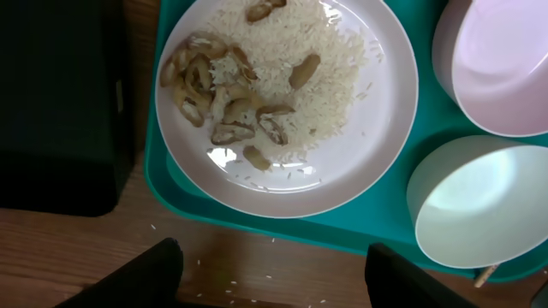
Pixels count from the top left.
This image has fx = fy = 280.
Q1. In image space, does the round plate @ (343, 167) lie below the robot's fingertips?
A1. No

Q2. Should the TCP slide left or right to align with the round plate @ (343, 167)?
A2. Right

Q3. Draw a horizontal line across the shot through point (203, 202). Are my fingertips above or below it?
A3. Below

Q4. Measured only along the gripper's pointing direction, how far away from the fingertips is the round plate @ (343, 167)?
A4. 14.0 cm

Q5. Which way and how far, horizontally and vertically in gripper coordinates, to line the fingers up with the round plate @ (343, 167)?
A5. Right: 6.0 cm / down: 4.3 cm

